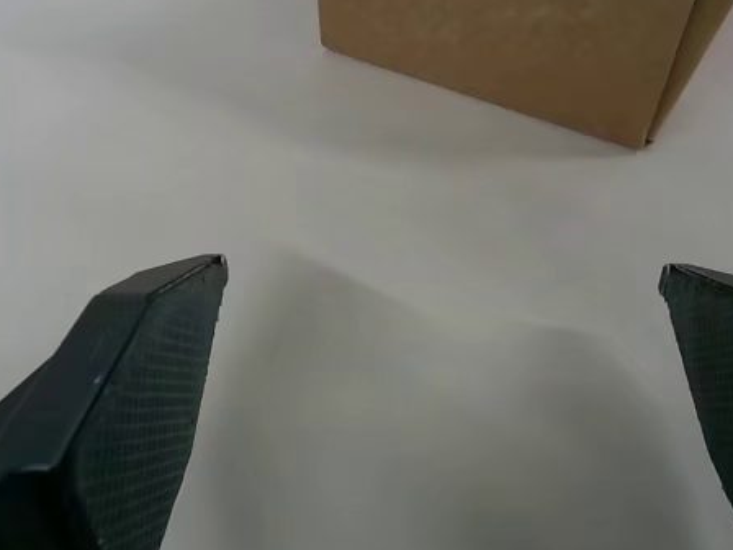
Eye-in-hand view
the spot at (372, 483)/the spot at (121, 338) farther from lens - the spot at (372, 483)
the spot at (445, 336)/the spot at (267, 549) farther from lens - the spot at (445, 336)
distance camera to the spot at (350, 537) - 92 mm
camera range to the spot at (206, 403) - 104 mm
the spot at (280, 490) distance to camera - 95 mm
